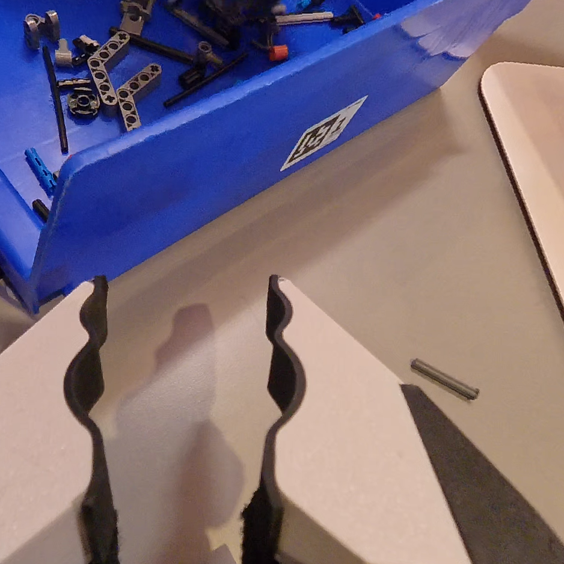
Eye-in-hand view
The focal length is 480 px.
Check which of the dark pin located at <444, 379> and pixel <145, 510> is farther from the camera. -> dark pin located at <444, 379>
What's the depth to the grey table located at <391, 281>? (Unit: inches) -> 10.1
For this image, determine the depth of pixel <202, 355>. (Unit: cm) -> 20.3
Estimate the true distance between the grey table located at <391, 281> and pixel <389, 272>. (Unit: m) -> 0.005
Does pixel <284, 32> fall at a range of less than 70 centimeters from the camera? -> Yes
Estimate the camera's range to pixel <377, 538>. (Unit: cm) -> 6.6
